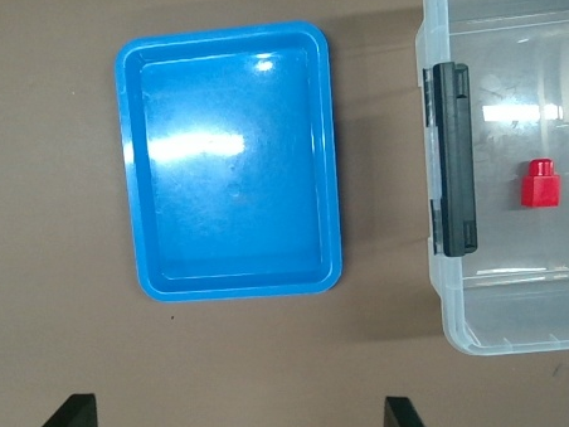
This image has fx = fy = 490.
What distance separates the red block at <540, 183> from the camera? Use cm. The camera is 57.5 cm from the red block at <540, 183>.
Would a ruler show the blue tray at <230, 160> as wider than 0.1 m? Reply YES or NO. YES
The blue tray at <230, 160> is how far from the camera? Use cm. Roughly 63.3 cm from the viewpoint.
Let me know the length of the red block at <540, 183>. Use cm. Estimated 5.9 cm.
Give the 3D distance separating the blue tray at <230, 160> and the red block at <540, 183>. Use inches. Straight line: 14.9 in.
